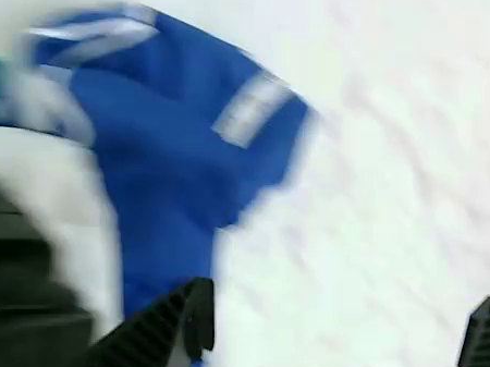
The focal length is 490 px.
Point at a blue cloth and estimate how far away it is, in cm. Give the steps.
Pixel: (125, 80)
Edge pixels: (96, 11), (225, 226)
Span in pixels = √((225 - 96)² + (226 - 11)²) = 251 px
Physical span ≈ 10.5 cm
Distance from the camera = focal length · physical span / span in pixels = 490 · 10.5 / 251 = 20.5 cm
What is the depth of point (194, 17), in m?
0.227
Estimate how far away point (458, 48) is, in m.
0.220
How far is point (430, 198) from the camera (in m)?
0.235
